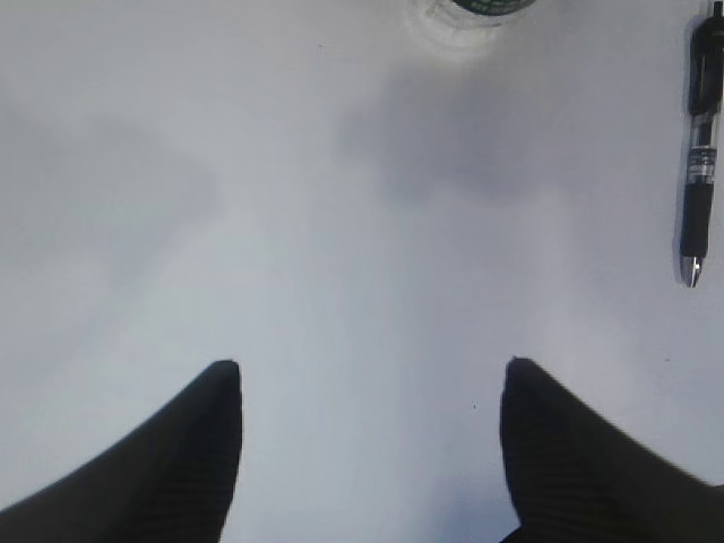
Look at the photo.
What would it take, sideways and vertically, for the arm to point at the pen at (701,148)? Give it in mm.
172 millimeters to the right; 19 millimeters up

Given the gripper's current pointing direction, how far ahead of the fingertips is the pen at (701,148)? Give it in mm.
around 191 millimeters

